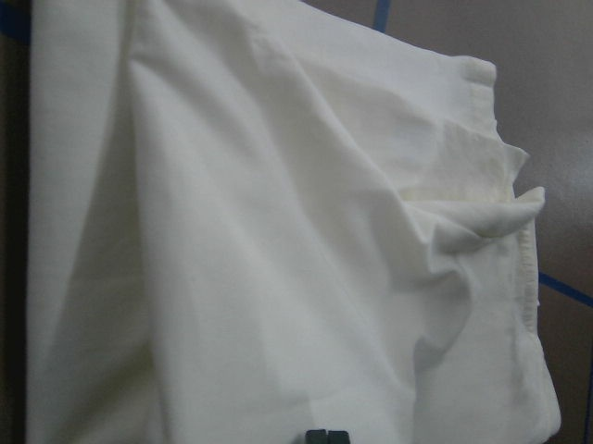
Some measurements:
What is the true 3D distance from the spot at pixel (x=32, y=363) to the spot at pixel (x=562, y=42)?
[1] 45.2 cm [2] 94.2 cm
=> [1]
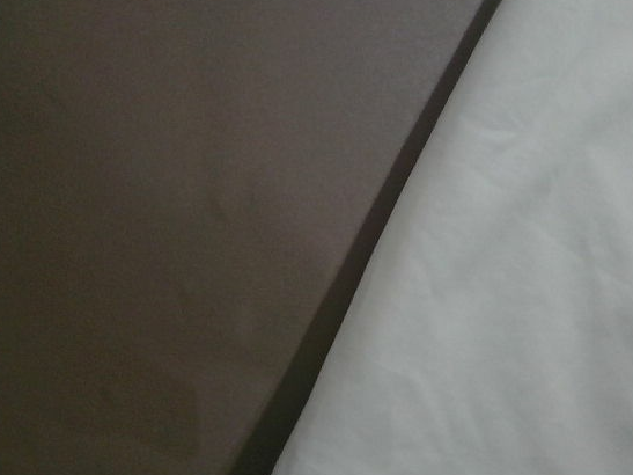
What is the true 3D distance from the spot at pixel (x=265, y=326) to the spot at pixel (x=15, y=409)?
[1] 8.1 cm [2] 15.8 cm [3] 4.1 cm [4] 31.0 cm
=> [1]
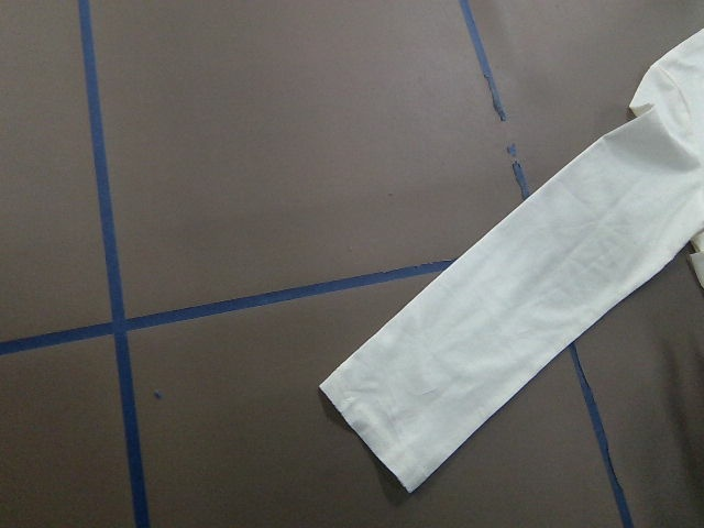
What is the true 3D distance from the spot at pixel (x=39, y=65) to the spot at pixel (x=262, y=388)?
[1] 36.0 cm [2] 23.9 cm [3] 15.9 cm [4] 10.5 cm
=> [1]
